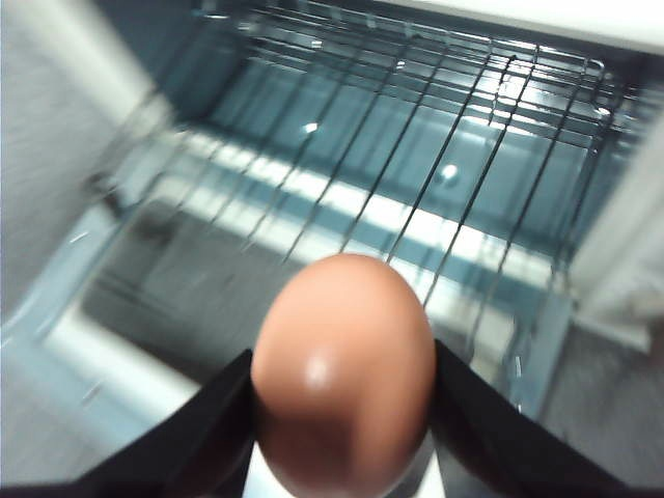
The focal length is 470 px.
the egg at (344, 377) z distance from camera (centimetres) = 8.7
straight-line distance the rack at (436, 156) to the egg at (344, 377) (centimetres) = 22.6
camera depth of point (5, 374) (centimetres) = 31.3
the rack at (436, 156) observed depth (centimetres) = 29.0
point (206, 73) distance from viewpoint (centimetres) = 32.5
